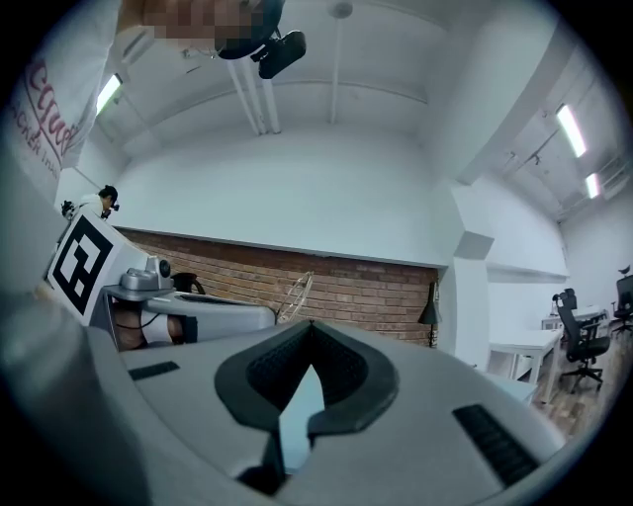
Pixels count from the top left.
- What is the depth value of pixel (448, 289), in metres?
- It's about 0.87 meters away.
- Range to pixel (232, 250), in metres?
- I'd estimate 1.12 meters.
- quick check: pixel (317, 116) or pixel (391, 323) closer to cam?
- Pixel (391, 323) is closer.
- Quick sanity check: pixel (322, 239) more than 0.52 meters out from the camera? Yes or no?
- yes
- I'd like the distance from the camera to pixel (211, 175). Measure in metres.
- Somewhere near 1.24 meters.
